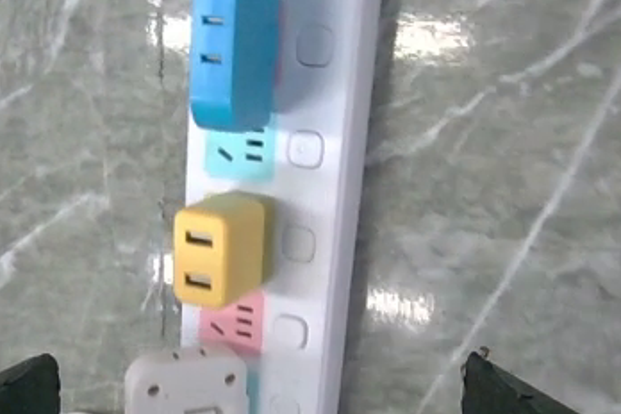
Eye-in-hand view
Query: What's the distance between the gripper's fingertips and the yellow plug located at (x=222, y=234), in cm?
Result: 13.2 cm.
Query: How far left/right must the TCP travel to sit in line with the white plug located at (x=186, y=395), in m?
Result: 0.038 m to the left.
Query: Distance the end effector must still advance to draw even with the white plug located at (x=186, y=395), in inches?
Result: 3.3 in.
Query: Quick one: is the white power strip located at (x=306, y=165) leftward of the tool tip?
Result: Nope.
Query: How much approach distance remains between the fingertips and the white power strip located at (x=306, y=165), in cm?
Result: 15.1 cm.
